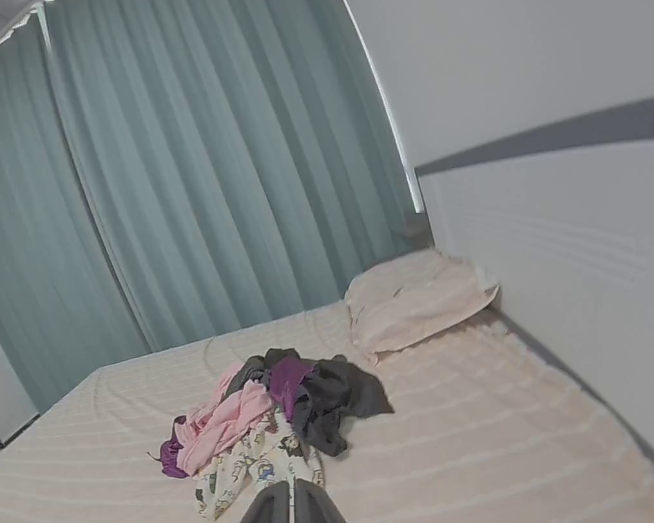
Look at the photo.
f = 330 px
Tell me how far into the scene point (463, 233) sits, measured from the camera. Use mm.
In this image, the depth of point (463, 233) is roughly 1009 mm.
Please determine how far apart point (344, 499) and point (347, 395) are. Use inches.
In the real scene, point (344, 499) and point (347, 395) are separated by 10.1 in, point to point.
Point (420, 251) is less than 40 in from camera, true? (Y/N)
N
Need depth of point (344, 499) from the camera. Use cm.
Point (344, 499) appears at a camera distance of 45.0 cm.
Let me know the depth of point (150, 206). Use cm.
The range from the camera to point (150, 206) is 175.4 cm.
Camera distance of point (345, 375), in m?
From the viewpoint of this photo, point (345, 375) is 0.736 m away.
